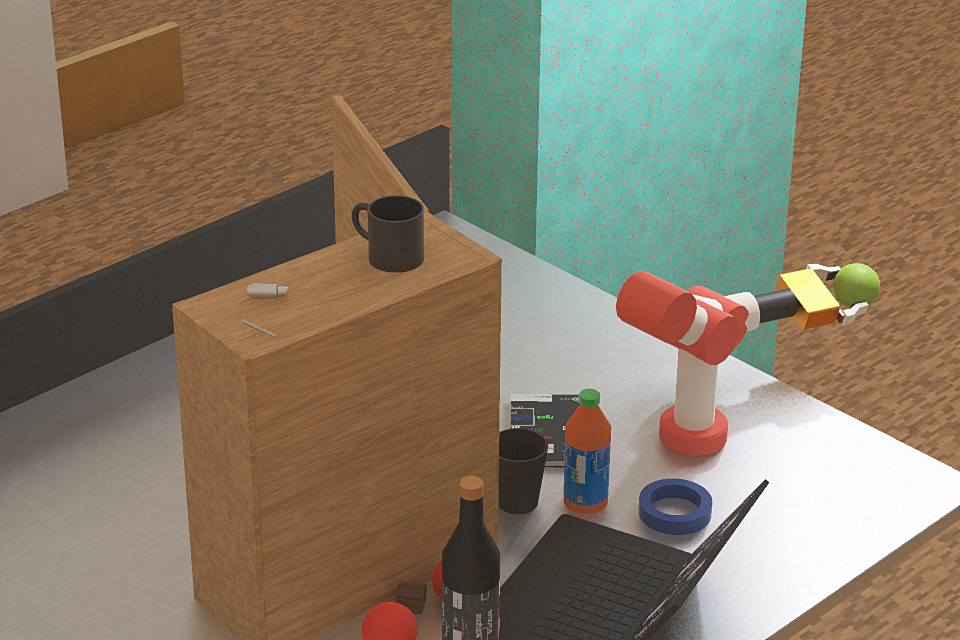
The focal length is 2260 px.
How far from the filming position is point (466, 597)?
2926mm

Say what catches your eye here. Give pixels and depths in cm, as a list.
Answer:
- block (411,596): 311.4 cm

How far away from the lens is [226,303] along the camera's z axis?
2904 millimetres

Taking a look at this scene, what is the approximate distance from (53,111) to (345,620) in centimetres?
295.1

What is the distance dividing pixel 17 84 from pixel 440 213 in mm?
1920

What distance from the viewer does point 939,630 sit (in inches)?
172.66

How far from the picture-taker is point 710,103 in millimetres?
4470

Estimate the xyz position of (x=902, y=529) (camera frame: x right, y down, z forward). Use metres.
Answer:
(0.617, 0.306, 3.300)

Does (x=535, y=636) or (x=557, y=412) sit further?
(x=557, y=412)

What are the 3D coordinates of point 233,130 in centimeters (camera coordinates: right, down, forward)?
(-67.6, -51.9, 619.2)

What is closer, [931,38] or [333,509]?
[333,509]

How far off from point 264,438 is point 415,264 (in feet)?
1.032

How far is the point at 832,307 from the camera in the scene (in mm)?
3608

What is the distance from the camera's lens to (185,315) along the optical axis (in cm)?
288.0

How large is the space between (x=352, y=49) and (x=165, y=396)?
319.8 cm

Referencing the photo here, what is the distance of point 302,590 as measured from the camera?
3.027 m

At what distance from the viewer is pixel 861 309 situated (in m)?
3.639

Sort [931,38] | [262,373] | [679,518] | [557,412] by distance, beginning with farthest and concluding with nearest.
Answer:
[931,38] → [557,412] → [679,518] → [262,373]
